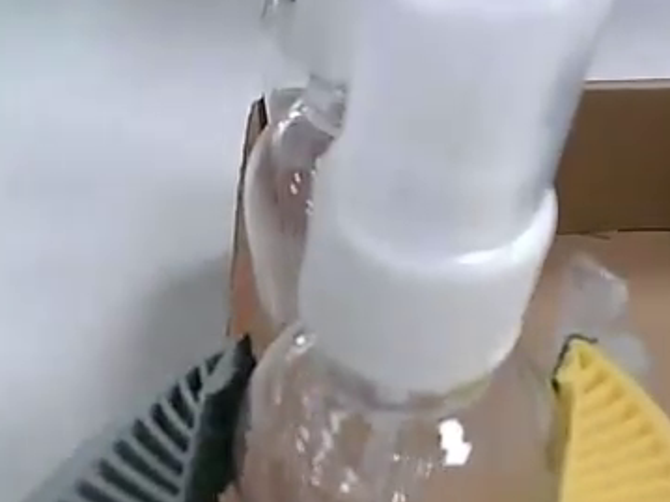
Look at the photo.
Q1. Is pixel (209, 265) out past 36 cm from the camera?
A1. No

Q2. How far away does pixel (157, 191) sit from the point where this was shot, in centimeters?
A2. 28.1 cm

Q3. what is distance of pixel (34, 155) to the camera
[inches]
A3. 11.6 in

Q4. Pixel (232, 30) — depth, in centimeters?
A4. 36.6 cm

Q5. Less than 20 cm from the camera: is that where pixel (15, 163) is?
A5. No

